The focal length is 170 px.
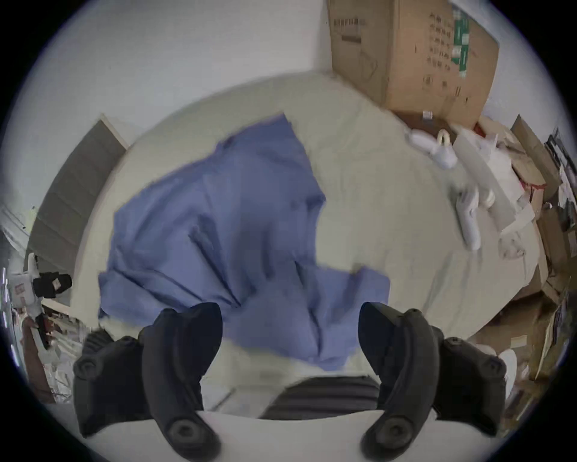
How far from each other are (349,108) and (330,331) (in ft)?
1.808

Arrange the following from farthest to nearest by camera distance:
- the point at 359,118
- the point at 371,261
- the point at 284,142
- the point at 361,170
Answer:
the point at 359,118, the point at 284,142, the point at 361,170, the point at 371,261

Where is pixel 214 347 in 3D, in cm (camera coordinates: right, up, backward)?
(-4.4, -6.8, -7.9)

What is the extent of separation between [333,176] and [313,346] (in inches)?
10.88

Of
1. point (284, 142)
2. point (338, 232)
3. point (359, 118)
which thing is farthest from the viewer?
point (359, 118)

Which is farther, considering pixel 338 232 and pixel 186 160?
pixel 186 160

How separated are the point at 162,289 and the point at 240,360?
18.9 cm

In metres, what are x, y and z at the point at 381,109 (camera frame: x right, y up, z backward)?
(0.289, 0.378, -0.392)

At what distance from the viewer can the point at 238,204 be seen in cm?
29.0

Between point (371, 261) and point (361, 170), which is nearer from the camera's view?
point (371, 261)

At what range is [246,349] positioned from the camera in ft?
0.647

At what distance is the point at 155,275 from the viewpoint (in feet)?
0.847

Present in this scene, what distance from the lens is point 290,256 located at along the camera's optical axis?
24.7 cm

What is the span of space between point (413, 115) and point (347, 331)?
0.645 meters

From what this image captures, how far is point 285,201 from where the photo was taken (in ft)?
0.924

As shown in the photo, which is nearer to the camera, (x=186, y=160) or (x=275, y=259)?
(x=275, y=259)

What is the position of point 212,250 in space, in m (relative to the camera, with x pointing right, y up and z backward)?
(-0.127, -0.032, -0.266)

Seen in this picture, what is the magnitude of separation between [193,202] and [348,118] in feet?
1.446

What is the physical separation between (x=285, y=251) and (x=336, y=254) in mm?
75

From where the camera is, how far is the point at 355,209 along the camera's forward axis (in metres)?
0.264

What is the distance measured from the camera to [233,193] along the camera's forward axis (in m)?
0.302

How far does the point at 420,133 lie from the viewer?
0.291 meters

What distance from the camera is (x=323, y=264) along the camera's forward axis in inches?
9.32
